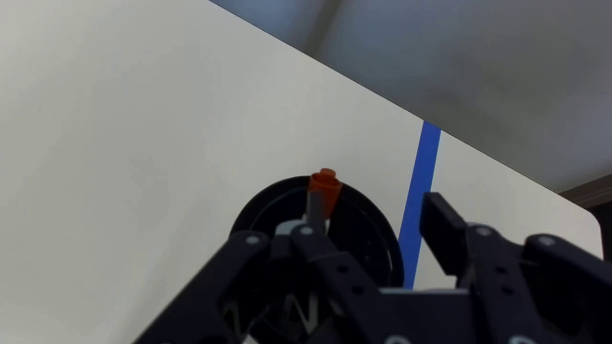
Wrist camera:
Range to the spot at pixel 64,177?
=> Looks like 25.0 centimeters.
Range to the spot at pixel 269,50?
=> Looks like 35.9 centimeters.
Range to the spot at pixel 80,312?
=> Looks like 22.4 centimeters.
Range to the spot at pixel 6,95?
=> Looks like 25.8 centimeters.
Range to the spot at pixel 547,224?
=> Looks like 40.0 centimeters.
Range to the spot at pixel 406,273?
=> Looks like 31.4 centimeters.
